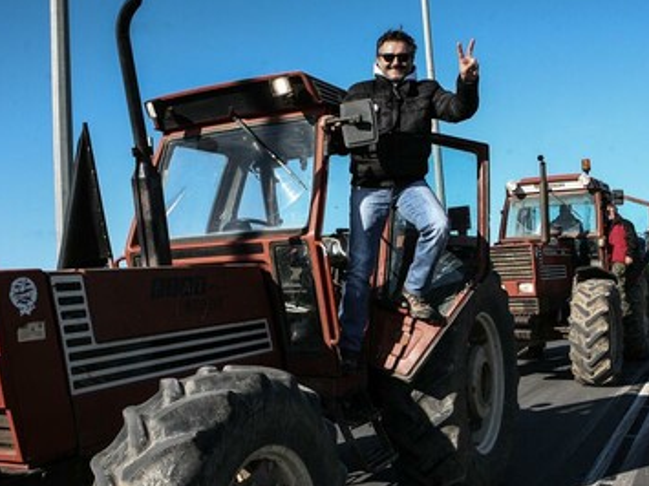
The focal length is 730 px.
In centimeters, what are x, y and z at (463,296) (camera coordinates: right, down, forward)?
(89, 35, 465)

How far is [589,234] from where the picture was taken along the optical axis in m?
11.0

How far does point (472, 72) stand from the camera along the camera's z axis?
404cm

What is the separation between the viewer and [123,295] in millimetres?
3124

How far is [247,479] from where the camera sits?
8.96 ft

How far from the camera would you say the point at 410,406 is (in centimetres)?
418

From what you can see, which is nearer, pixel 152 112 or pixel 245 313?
pixel 245 313

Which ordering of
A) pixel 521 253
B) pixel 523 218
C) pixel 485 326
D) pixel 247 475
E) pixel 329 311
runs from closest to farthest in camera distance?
1. pixel 247 475
2. pixel 329 311
3. pixel 485 326
4. pixel 521 253
5. pixel 523 218

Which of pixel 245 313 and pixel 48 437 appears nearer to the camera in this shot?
pixel 48 437

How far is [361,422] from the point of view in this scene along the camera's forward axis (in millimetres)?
4417

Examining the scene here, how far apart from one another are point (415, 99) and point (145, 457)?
2.65m

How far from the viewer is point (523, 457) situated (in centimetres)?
565

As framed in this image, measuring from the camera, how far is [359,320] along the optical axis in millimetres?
4143

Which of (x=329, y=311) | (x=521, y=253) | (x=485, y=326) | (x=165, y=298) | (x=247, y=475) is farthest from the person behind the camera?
(x=521, y=253)

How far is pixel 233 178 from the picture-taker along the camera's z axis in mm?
4367

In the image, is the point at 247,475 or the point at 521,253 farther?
the point at 521,253

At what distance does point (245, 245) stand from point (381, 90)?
1.20 metres

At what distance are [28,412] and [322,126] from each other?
2079 millimetres

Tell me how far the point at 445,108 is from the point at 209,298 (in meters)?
1.71

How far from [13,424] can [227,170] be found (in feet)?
6.78

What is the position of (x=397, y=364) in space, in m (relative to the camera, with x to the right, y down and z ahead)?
(0.42, 0.70, 4.17)

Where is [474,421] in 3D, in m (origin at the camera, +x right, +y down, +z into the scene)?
(1.02, 1.22, 4.91)

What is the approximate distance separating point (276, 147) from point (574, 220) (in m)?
8.08
